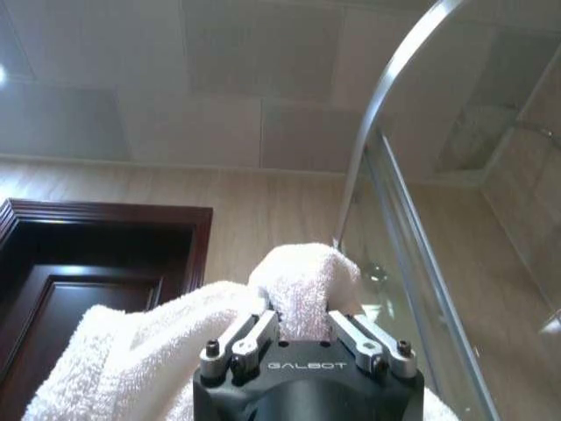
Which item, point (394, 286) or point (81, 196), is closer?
point (394, 286)

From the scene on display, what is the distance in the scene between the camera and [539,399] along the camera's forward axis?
2.980ft

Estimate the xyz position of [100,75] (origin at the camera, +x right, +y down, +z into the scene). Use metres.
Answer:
(-0.702, -0.401, 1.065)

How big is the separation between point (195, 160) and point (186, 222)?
26.7cm

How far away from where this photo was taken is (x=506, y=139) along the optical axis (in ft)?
4.30

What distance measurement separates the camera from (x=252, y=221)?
3.874 feet

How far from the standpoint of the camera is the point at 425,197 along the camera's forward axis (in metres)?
1.39

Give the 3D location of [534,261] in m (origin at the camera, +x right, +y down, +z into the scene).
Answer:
(1.064, 0.146, 1.197)

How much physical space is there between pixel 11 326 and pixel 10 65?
704 mm

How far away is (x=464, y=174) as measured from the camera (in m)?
1.41

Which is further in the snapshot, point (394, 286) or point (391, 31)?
point (391, 31)

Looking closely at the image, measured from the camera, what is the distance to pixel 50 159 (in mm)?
1236

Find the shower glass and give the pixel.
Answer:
(412, 263)

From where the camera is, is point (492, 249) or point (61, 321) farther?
point (492, 249)

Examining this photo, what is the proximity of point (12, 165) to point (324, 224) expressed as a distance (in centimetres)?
135.4

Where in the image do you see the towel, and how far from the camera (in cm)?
(298,295), 18.6 cm

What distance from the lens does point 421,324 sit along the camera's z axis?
0.56m

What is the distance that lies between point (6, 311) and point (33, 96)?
2.007ft

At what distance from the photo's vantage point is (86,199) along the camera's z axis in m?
1.14
